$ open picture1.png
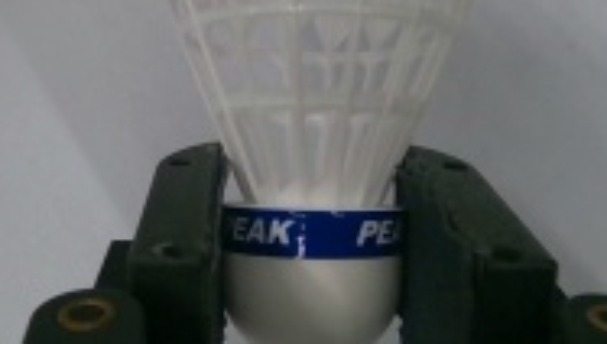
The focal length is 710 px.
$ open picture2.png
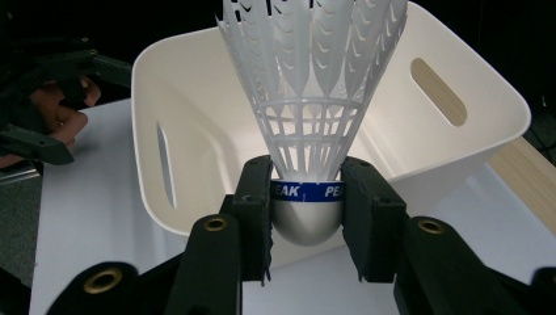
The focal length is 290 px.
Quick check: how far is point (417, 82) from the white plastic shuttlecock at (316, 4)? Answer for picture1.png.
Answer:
1.5 centimetres
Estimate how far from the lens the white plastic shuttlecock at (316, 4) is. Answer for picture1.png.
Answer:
6.8 centimetres
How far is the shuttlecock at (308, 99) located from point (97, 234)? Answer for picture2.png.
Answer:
31.7 centimetres
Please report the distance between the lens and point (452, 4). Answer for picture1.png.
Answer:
7.5 centimetres
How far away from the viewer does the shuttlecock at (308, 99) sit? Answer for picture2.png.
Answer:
6.8 centimetres
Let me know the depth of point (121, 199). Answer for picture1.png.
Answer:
16.0 centimetres
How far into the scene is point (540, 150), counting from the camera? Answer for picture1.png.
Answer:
16.4 centimetres
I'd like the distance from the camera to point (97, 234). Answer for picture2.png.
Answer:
29.8 centimetres
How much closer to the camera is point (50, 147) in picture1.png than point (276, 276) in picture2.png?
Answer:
11.1 centimetres
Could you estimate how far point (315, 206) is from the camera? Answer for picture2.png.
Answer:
8.0 centimetres
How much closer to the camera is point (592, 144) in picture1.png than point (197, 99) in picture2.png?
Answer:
13.1 centimetres
